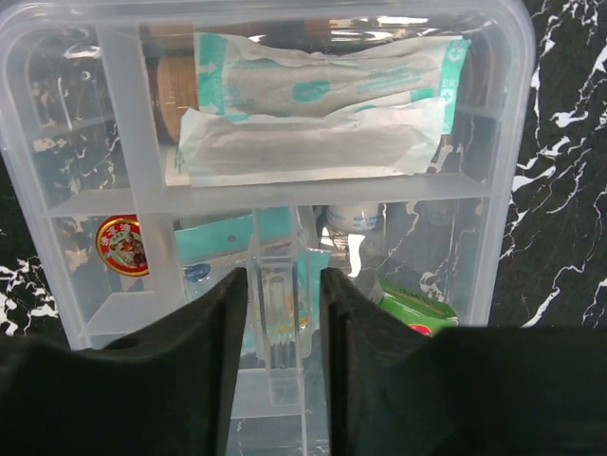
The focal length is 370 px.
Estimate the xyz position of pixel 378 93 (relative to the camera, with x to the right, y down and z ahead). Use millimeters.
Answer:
(21, -38, 102)

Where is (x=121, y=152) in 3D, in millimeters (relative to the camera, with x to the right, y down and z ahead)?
(-116, -50, 235)

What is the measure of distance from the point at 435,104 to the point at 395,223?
162mm

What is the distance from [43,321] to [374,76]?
302mm

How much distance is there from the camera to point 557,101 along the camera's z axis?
0.234 meters

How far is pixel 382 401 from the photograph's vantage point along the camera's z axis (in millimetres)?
55

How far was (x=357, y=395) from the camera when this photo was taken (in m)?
0.067

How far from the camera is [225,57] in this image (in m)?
0.100

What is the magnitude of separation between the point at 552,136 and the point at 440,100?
18.8 centimetres

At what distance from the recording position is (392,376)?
0.047m

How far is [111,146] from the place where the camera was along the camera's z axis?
234 millimetres

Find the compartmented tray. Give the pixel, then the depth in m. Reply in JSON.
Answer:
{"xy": [285, 195], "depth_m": 0.109}

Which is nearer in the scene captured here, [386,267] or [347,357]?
[347,357]

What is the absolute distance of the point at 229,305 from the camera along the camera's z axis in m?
0.110

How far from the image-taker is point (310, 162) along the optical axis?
0.356 feet

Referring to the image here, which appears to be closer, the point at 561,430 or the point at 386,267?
the point at 561,430

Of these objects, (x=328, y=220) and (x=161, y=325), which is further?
(x=328, y=220)

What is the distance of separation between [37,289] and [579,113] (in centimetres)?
39.2
